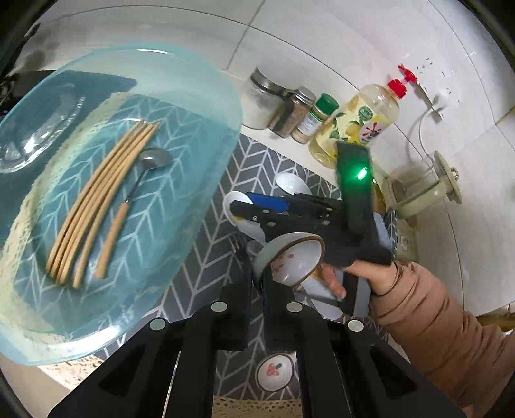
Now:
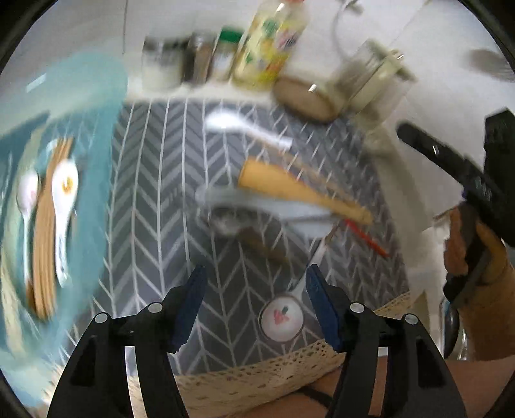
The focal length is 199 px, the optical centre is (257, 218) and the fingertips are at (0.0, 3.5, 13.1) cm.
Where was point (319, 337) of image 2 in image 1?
[294, 397]
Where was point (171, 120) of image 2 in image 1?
[250, 160]
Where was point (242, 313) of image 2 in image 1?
[244, 356]
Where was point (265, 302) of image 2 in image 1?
[267, 355]
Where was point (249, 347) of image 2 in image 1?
[237, 385]
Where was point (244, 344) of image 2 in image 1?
[233, 380]
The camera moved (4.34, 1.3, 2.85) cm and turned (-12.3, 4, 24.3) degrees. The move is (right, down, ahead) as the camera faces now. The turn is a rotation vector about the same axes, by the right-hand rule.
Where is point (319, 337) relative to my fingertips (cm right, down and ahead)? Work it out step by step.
In image 1: (294, 397)
Lens distortion: too large to triangulate
Depth ≈ 19.6 cm
Right of the camera ≈ 7.3 cm
Down from the camera ≈ 14.0 cm
From the fingertips = (right, down, depth) - fingertips = (7.3, 14.0, 19.6) - (0.0, 3.5, 13.1) = (7.3, 10.5, 6.5) cm
Between the fingers? no
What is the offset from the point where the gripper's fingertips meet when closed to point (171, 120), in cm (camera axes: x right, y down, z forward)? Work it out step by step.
In image 1: (250, 160)
Lens distortion: too large to triangulate
Depth ≈ 23.8 cm
Right of the camera ≈ -12.1 cm
Down from the camera ≈ -13.9 cm
From the fingertips = (right, down, depth) - fingertips = (-12.1, -13.9, 23.8) - (0.0, 3.5, 13.1) = (-12.1, -17.4, 10.7) cm
Between the fingers? no
